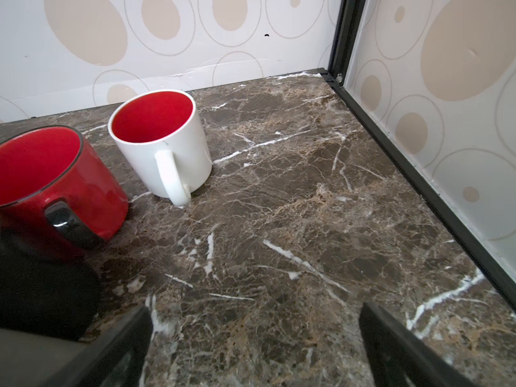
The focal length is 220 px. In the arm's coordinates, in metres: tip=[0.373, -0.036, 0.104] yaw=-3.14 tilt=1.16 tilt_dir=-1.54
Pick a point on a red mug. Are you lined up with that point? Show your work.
Red mug: pixel (42, 178)
Spot straight below the gripper: (261, 343)
Gap right in the image ≈ -0.210 m
Gap up in the image ≈ 0.124 m
Image right, in the arm's axes = (cos(yaw), sin(yaw)) = (cos(-3.14), sin(-3.14)) = (-1.000, -0.002)
Image up, in the arm's axes = (-sin(yaw), cos(yaw)) = (0.002, -1.000)
Move = gap right × image right + gap up × image up = -0.210 × (-1.000, -0.002) + 0.124 × (0.002, -1.000) = (0.210, -0.124) m
Target = tip + move = (0.373, -0.036) + (0.210, -0.124) = (0.583, -0.160) m
Distance to move = √(0.210² + (-0.124)²) = 0.244 m
Lined up (within 0.02 m)? 0.244 ≥ 0.02, so no
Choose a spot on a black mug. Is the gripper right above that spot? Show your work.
Black mug: pixel (12, 288)
Spot straight below the gripper: (261, 343)
Gap right in the image ≈ -0.142 m
Gap up in the image ≈ 0.019 m
Image right, in the arm's axes = (cos(yaw), sin(yaw)) = (cos(-3.14), sin(-3.14)) = (-1.000, -0.002)
Image up, in the arm's axes = (-sin(yaw), cos(yaw)) = (0.002, -1.000)
Move = gap right × image right + gap up × image up = -0.142 × (-1.000, -0.002) + 0.019 × (0.002, -1.000) = (0.142, -0.019) m
Target = tip + move = (0.373, -0.036) + (0.142, -0.019) = (0.515, -0.055) m
Distance to move = √(0.142² + (-0.019)²) = 0.143 m
Lined up (within 0.02 m)? 0.143 ≥ 0.02, so no
